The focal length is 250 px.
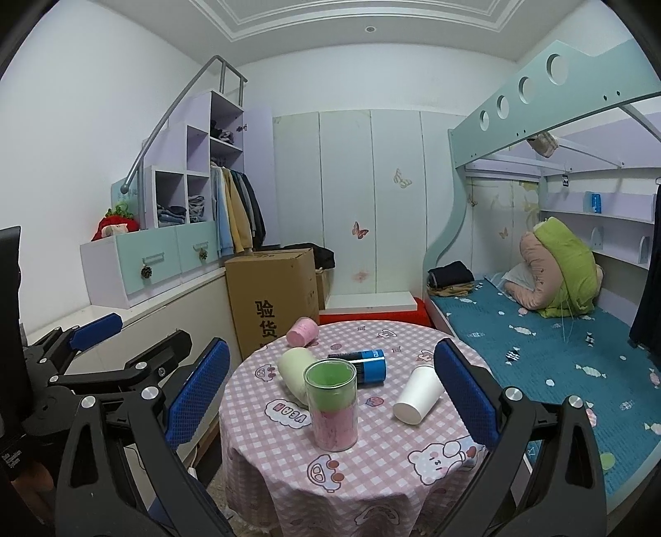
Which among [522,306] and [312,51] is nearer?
[522,306]

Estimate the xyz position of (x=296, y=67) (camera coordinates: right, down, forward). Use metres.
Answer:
(-0.289, -1.712, 1.666)

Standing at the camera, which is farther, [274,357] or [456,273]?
[456,273]

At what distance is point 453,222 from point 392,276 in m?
0.644

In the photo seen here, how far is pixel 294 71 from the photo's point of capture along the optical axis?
1676 mm

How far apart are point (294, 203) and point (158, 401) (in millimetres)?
1930

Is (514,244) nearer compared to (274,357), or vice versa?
(274,357)

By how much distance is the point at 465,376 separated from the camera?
8.2 cm

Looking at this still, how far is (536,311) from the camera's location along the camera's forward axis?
117.0cm

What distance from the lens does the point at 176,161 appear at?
1109mm

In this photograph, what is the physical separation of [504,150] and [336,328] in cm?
197.5

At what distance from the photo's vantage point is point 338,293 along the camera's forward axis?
201.6cm

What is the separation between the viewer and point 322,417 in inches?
11.45

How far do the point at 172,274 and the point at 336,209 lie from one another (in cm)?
124.6

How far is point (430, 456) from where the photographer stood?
0.266 m

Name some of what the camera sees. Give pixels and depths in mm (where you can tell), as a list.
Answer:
- white paper cup [417,395]: 341 mm
- pink cup [303,331]: 621 mm
- teal mattress [537,343]: 869 mm
- cream cup [294,372]: 425 mm
- blue-black can [364,366]: 444 mm
- clear green-and-pink cup [331,404]

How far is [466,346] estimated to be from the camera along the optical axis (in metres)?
0.540

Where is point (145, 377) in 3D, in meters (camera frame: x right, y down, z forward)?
(-0.090, 0.053, 0.092)
